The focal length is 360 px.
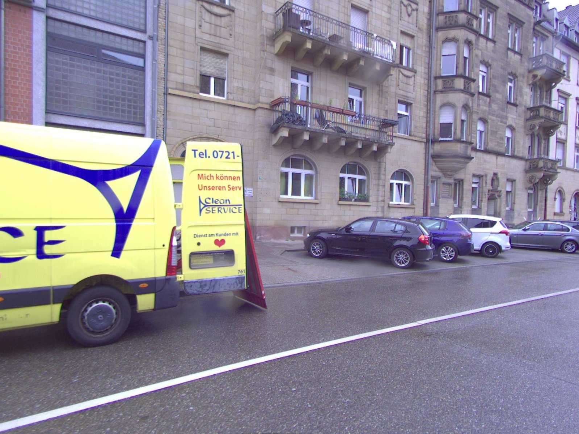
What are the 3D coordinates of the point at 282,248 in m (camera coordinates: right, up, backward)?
(-0.26, -1.08, -12.81)

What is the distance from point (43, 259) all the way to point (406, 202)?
19187 mm

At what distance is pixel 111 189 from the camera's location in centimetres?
411

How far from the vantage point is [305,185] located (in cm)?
1679

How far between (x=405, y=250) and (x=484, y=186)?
57.5 feet

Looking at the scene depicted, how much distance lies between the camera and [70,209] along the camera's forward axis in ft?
12.7

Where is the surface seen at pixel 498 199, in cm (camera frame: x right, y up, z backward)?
(1475, 118, -2587)

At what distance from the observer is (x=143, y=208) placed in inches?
169

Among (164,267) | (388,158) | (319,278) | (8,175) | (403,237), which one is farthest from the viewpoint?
(388,158)

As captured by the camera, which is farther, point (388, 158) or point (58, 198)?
point (388, 158)

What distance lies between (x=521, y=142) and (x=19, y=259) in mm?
31826

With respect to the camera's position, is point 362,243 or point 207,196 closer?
point 207,196

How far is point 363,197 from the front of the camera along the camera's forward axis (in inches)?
713

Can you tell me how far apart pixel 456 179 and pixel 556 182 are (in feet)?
44.9

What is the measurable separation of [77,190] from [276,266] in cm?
616

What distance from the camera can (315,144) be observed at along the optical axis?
15.8 metres

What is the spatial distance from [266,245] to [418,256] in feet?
17.3

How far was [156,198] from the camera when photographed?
440 cm

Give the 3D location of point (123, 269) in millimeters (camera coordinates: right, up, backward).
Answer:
(-1958, -599, -4123)

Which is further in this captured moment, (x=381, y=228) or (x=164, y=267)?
(x=381, y=228)

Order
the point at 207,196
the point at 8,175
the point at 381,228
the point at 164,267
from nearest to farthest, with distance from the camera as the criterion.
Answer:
the point at 8,175 < the point at 164,267 < the point at 207,196 < the point at 381,228

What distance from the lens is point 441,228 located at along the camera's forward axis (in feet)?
40.8

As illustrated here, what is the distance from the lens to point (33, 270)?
143 inches
